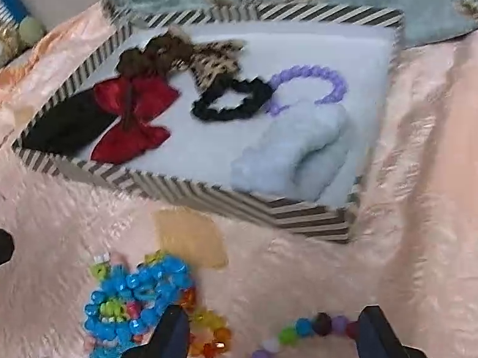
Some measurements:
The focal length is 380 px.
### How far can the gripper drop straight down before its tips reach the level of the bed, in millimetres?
60

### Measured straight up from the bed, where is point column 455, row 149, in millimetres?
18

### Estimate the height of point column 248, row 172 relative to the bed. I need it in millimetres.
30

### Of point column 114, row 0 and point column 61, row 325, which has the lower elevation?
point column 61, row 325

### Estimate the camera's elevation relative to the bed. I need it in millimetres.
183

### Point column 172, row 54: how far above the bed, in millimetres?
29

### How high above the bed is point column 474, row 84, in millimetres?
19

